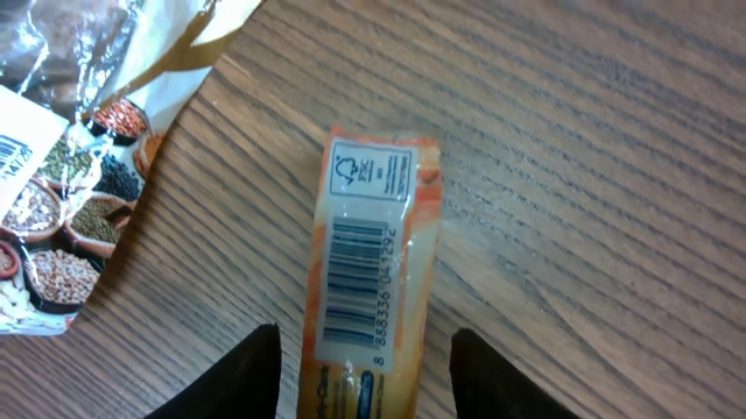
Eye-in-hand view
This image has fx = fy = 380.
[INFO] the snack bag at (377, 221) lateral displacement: Right: 0.002 m.
